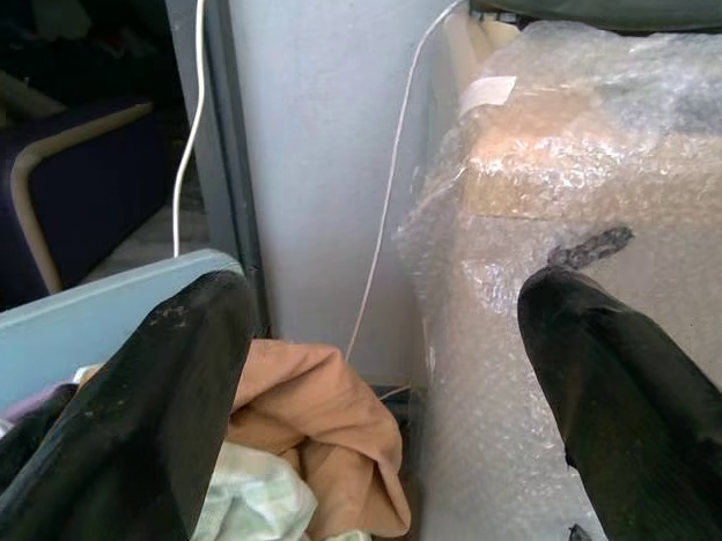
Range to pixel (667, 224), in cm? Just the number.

29.7

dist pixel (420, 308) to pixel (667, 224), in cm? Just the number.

19.9

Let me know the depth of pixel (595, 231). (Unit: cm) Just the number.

30.4

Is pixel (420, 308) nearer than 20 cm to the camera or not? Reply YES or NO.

NO.

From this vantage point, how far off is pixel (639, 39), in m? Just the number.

0.339

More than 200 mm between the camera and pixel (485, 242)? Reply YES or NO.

YES.

